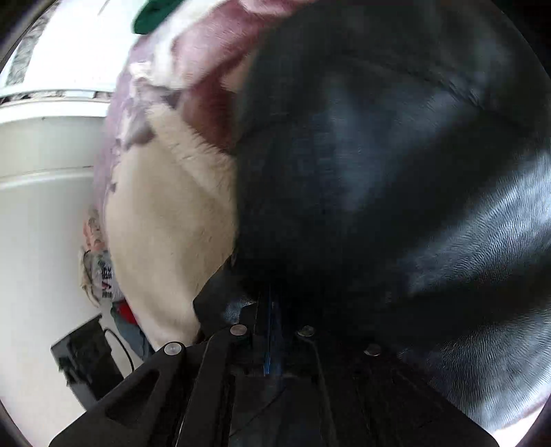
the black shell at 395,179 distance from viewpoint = 8 centimeters
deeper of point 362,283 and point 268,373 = Point 362,283
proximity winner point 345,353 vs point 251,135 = Point 345,353
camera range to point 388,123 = 7 centimeters
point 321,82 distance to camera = 8 centimeters
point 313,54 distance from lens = 8 centimeters
